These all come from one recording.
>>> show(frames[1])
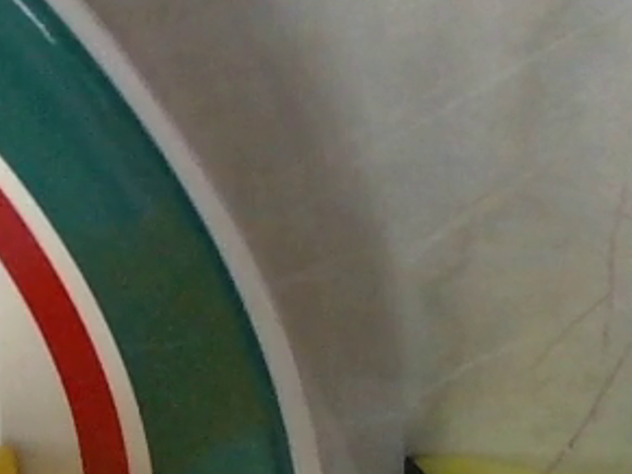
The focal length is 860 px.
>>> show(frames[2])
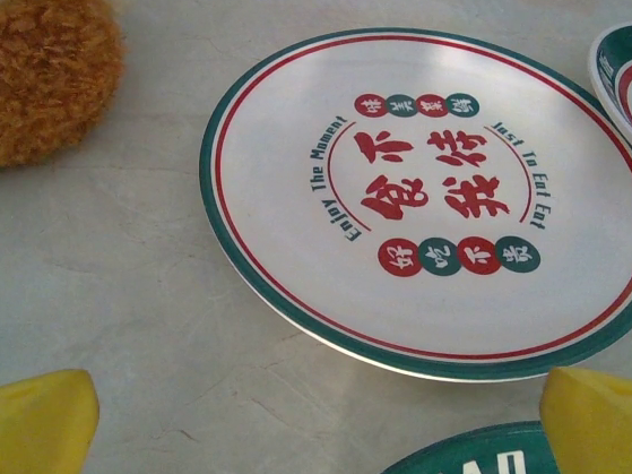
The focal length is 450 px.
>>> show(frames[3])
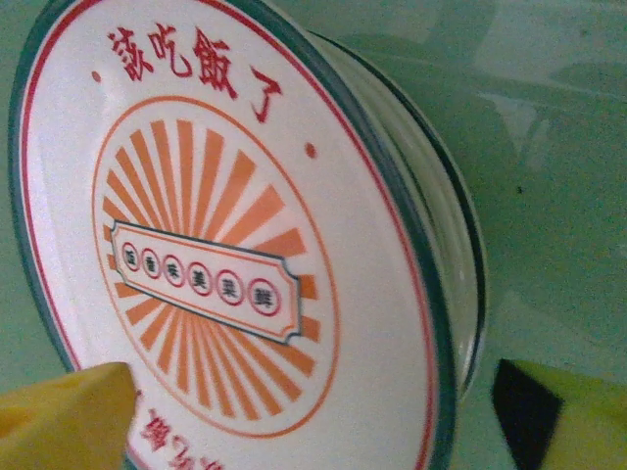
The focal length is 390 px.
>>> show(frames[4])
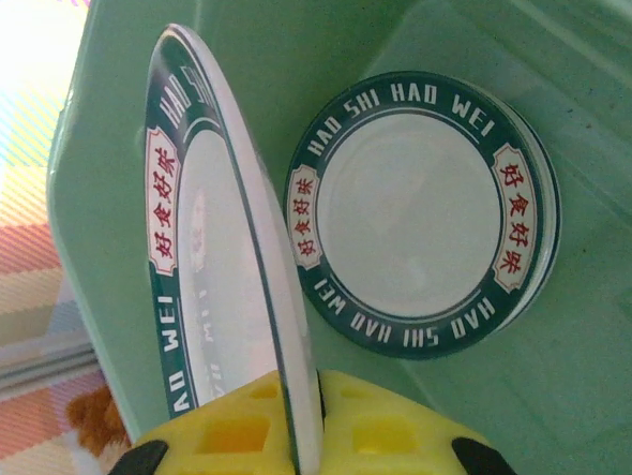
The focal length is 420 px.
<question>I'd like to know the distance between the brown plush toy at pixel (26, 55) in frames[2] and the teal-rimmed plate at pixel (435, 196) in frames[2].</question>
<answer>16.0 cm.</answer>
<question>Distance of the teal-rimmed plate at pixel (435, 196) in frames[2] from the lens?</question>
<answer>18.3 cm.</answer>
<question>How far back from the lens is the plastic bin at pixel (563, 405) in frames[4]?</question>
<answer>25.5 cm.</answer>
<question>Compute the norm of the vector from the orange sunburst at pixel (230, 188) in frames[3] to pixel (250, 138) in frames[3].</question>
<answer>1.6 cm.</answer>
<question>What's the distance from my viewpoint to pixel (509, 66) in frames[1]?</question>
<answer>7.0 cm.</answer>
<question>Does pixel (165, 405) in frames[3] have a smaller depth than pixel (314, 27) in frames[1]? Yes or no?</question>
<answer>No.</answer>
